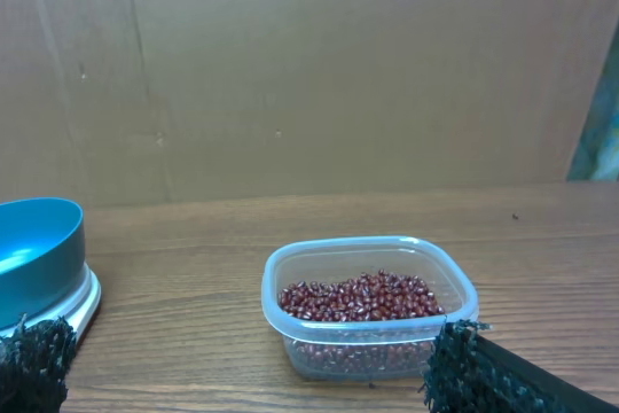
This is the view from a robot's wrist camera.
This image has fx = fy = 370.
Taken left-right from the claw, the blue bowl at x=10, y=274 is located 0.20 m left.
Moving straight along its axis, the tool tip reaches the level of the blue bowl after 0.17 m.
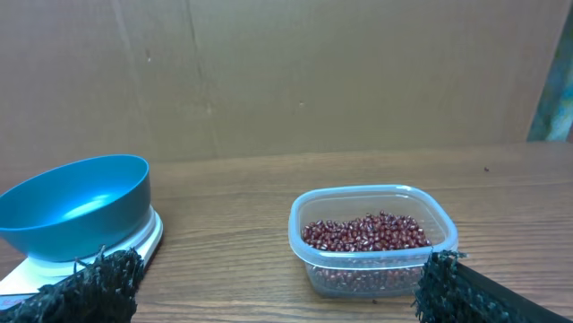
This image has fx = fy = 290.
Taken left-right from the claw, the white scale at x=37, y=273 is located 0.28 m left.
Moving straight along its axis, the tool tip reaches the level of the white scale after 0.17 m.
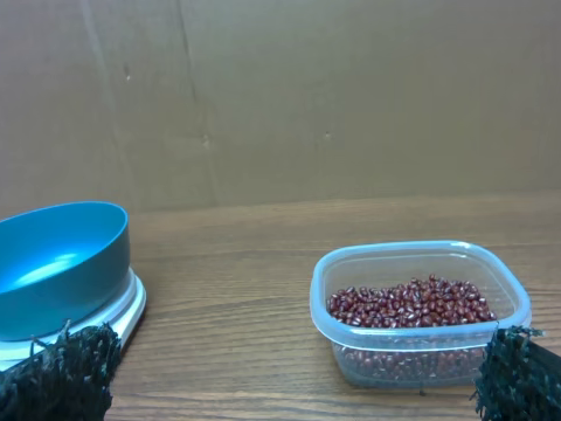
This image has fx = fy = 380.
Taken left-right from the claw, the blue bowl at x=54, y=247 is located 0.28 m left.
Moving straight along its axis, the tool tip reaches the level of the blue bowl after 0.29 m.
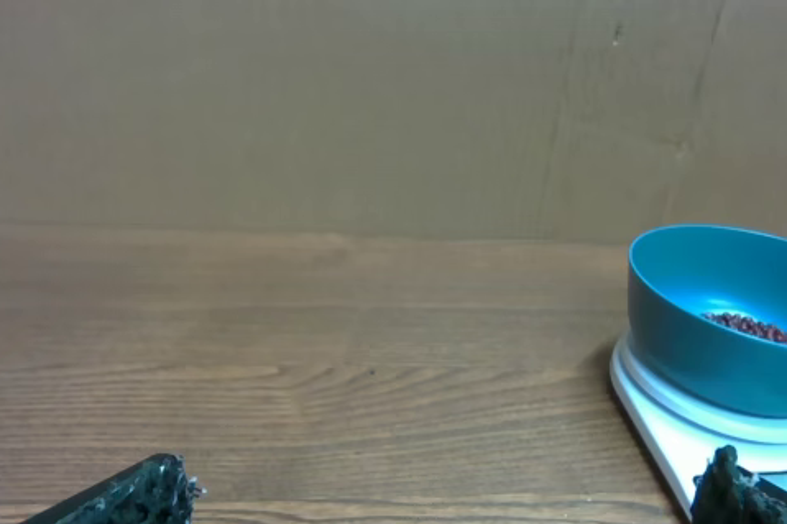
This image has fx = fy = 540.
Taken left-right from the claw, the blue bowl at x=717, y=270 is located 0.21 m right.
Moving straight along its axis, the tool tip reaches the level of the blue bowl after 0.32 m.
